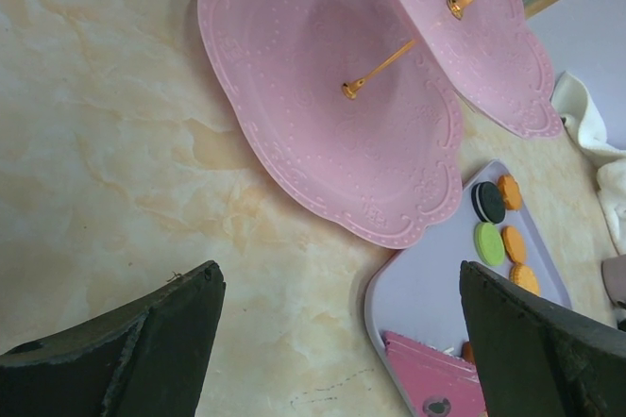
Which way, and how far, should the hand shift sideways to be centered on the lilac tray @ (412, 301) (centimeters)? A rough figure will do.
5 cm to the right
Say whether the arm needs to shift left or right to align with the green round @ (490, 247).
Right
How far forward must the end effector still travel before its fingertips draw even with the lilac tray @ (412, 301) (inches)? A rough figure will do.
3 in
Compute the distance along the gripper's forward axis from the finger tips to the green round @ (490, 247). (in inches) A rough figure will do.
6 in
